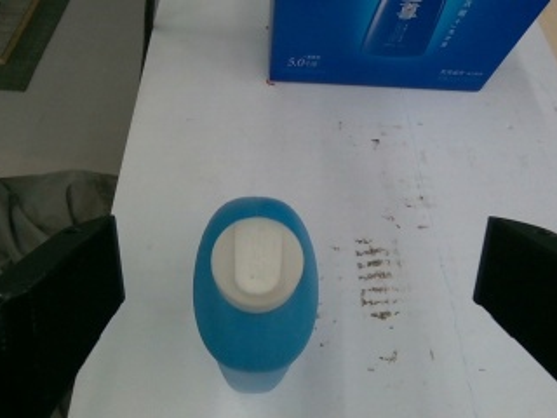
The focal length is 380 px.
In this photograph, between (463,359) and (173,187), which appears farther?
(173,187)

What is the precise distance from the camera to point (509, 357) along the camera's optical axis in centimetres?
30.9

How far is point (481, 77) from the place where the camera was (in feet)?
1.398

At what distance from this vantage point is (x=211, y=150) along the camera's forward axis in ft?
1.252

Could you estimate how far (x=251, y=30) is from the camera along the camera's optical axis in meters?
0.470

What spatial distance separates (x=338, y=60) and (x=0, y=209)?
1.328ft

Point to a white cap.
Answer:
(255, 256)

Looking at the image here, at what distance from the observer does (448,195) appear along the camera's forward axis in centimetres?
37.7

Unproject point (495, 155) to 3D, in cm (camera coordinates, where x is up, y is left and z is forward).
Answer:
(5.6, -22.6, 40.4)

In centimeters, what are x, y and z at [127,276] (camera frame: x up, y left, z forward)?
(-5.7, 12.8, 31.6)

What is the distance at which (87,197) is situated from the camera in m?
0.432

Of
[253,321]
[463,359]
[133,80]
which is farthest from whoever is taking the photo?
[133,80]

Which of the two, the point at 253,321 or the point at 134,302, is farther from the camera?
the point at 134,302

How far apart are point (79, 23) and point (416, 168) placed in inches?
59.55

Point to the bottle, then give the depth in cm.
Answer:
(255,349), 14.3 cm

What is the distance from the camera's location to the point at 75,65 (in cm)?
130.5

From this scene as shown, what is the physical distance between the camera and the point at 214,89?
1.379 feet

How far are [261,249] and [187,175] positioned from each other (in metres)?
0.258

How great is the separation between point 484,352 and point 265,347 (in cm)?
24.6
